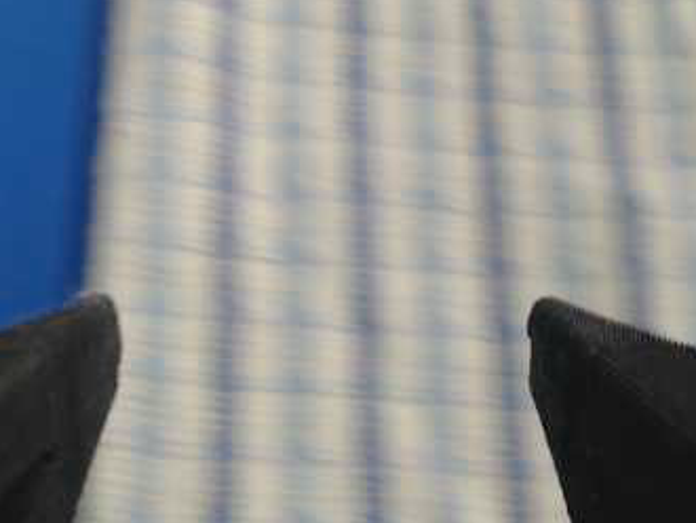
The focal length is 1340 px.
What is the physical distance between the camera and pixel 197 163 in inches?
10.68

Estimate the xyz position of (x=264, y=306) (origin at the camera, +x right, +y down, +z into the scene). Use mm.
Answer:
(-16, 9, 262)

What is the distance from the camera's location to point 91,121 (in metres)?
0.272

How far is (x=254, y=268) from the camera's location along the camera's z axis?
0.264 meters

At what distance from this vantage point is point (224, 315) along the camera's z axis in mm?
260

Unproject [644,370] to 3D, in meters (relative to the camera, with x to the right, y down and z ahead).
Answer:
(0.029, 0.011, 0.130)

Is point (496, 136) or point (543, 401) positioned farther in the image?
point (496, 136)

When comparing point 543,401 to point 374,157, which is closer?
point 543,401

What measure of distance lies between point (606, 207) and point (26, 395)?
0.573ft

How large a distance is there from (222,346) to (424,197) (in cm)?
5.3

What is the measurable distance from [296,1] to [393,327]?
0.245 ft

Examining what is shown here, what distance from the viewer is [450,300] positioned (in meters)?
0.268

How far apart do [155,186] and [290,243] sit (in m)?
0.029

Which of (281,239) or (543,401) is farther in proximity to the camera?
(281,239)

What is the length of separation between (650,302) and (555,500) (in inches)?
1.84

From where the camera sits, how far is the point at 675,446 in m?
0.112

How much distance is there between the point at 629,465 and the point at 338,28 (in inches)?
6.93

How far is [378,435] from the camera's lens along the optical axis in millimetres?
255

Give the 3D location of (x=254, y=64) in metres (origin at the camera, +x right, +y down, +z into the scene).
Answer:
(-0.020, -0.041, 0.280)

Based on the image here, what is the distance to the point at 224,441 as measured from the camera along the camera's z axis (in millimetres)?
251

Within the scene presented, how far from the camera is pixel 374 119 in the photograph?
28.0cm
